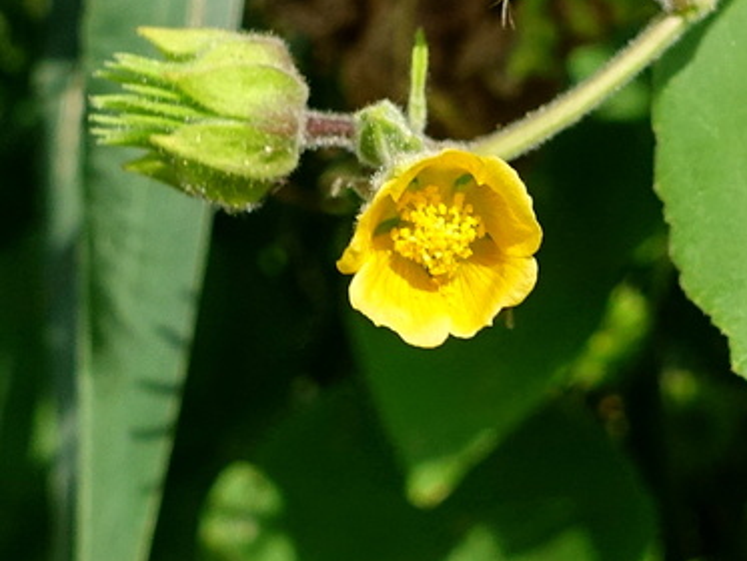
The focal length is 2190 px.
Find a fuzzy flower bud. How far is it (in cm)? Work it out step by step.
Position in the image: (207, 113)
Opposite edges: (95, 97), (301, 133)
Apparent size = sqrt((301 - 95)**2 + (133 - 97)**2) = 209 px
Actual size ~ 1.6 cm
Distance = focal length * actual size / apparent size = 2190 * 1.6 / 209 = 16.8 cm
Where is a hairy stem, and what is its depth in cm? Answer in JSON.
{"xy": [635, 51], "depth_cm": 16.9}
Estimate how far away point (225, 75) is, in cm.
16.5
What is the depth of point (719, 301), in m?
0.165
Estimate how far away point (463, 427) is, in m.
0.209
